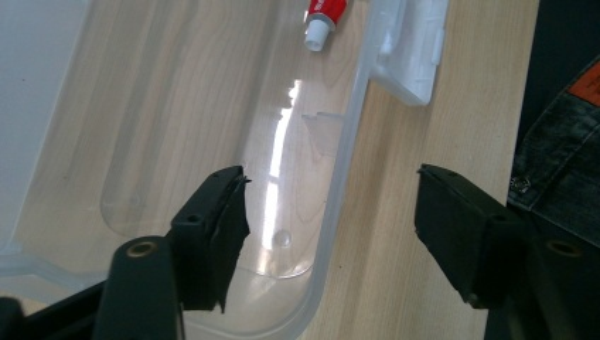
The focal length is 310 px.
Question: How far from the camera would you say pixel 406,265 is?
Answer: 205 mm

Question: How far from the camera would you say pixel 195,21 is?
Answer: 246 mm

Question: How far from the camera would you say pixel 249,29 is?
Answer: 238 mm

